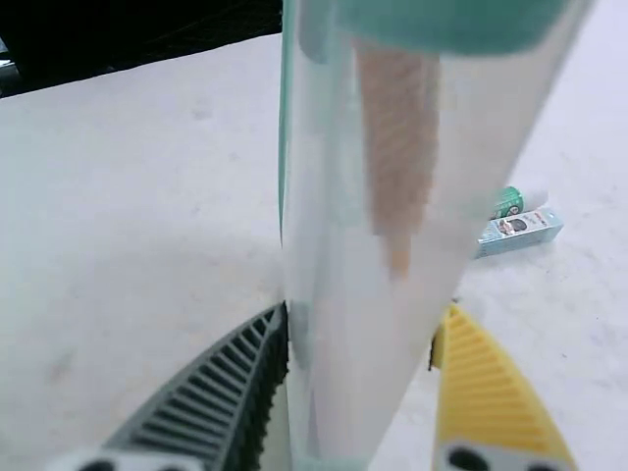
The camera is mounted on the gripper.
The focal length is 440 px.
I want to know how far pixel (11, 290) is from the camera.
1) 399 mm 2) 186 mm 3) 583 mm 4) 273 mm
4) 273 mm
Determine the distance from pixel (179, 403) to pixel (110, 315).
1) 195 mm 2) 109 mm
1) 195 mm
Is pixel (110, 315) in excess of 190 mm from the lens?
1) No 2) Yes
2) Yes
